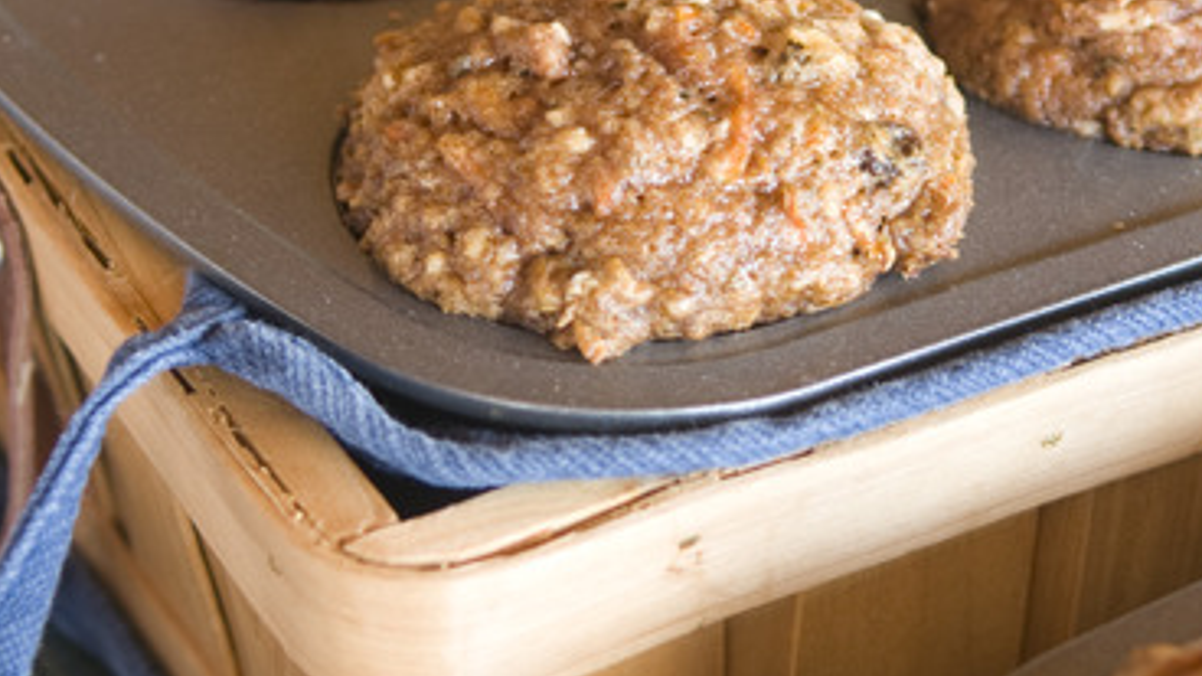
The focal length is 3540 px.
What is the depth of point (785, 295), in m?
0.412
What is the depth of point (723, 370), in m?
0.405
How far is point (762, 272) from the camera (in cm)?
41.1
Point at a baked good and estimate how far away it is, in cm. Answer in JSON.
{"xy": [651, 151], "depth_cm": 41.1}
